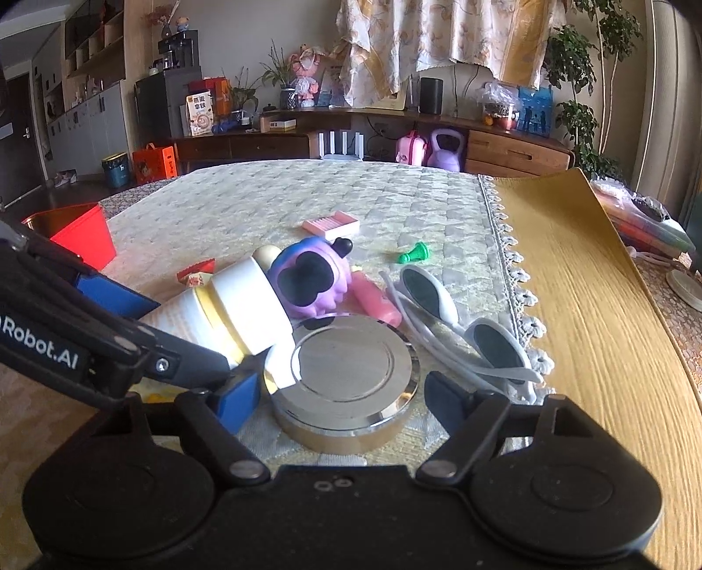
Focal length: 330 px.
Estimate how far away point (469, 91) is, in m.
1.44
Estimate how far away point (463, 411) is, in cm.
9.4
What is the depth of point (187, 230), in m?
0.33
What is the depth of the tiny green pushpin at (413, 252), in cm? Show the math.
Physical size ≈ 2.5 cm
Opposite edges: (400, 255), (429, 249)
Apparent size = √((429 - 400)² + (255 - 249)²) = 30 px
Distance = focal length × physical size / apparent size = 330 × 2.5 / 30 = 27.5 cm
